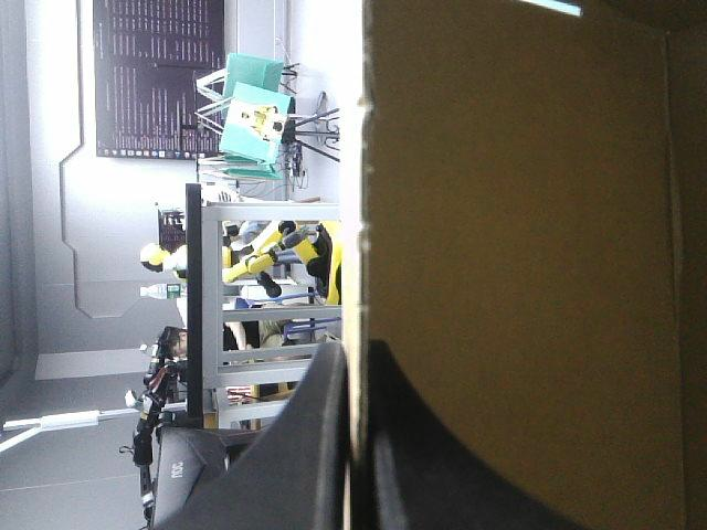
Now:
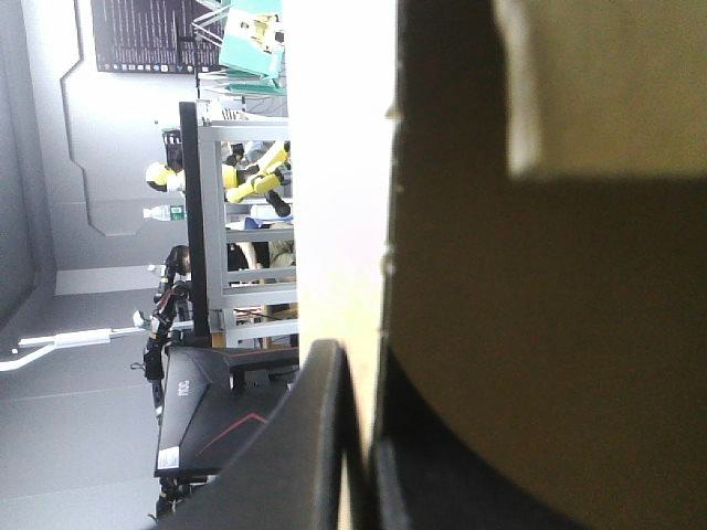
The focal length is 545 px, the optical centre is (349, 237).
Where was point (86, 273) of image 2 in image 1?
[70, 356]
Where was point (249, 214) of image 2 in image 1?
[239, 295]
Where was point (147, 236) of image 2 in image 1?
[136, 318]
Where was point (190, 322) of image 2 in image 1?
[182, 403]
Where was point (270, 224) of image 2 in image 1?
[261, 305]
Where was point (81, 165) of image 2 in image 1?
[72, 246]
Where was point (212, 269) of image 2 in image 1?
[208, 347]
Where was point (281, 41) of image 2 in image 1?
[278, 130]
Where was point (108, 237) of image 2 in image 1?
[95, 320]
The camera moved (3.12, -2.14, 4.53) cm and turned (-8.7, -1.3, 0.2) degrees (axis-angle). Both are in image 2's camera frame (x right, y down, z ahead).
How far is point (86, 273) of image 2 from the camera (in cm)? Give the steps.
In image 1: (70, 356)
Lens distortion: small
Without the rotation = (70, 356) rotated by (8.7, 1.3, -0.2) degrees = (91, 272)
Shift in x = 91 − 86 = 5 px, too small to triangulate
Estimated depth ≈ 551.0 cm
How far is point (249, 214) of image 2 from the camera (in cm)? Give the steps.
In image 1: (239, 295)
Lens distortion: small
Without the rotation = (239, 295) rotated by (8.7, 1.3, -0.2) degrees = (252, 212)
Shift in x = 252 − 249 = 3 px, too small to triangulate
Estimated depth ≈ 359.9 cm
